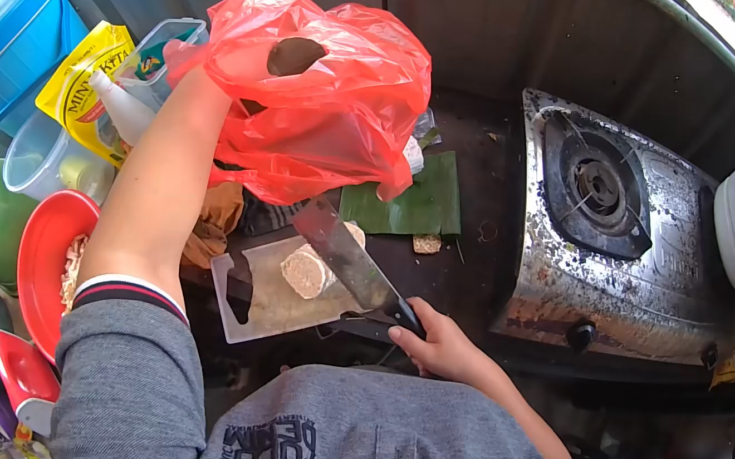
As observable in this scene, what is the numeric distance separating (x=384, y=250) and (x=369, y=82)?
1.003ft

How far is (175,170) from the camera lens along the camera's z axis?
0.231m

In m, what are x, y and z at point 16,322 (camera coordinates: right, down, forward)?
(-0.873, 0.267, 0.500)

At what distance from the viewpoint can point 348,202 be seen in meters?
0.547

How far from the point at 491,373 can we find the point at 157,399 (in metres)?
0.325

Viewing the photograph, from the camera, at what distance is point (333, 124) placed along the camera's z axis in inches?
15.21

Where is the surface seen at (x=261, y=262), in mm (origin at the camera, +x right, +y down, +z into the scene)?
(-163, 53, 512)

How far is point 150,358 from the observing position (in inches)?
6.38

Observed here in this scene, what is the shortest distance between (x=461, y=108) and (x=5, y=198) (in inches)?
38.79

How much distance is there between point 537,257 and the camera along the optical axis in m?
0.393

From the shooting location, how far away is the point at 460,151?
60.0cm

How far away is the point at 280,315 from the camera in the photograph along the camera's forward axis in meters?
0.486

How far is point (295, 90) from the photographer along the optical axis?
23.1cm

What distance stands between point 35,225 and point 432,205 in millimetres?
759

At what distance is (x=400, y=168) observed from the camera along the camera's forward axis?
0.325m

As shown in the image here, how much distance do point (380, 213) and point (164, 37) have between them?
1.671 feet

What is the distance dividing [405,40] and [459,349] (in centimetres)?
34.6

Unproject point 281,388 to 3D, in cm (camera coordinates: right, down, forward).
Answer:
(-6.9, 14.0, 26.9)
